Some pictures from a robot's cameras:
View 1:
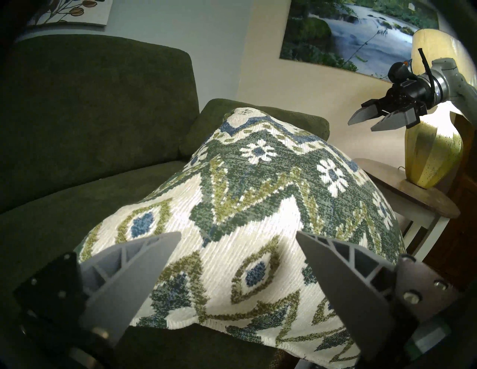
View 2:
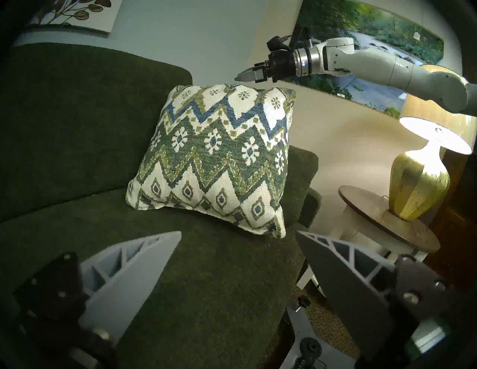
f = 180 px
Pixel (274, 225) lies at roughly 41.0cm from the camera.
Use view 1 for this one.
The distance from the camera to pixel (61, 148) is 36.5cm.
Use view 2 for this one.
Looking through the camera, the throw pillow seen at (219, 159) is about 39.7cm away.
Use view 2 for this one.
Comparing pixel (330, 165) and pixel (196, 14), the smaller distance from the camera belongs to pixel (196, 14).
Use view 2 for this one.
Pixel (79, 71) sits 37.4cm from the camera.
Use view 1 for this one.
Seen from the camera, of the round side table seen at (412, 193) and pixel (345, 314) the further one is the round side table seen at (412, 193).
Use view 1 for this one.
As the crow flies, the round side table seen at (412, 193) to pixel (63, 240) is 105.5cm.
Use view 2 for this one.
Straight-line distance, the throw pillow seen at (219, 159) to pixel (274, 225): 19.2cm.
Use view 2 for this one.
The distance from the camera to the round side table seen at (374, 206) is 85.2cm.
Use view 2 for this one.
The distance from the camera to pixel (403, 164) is 74.7cm.
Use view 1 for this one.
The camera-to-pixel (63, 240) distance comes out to 24.9cm.
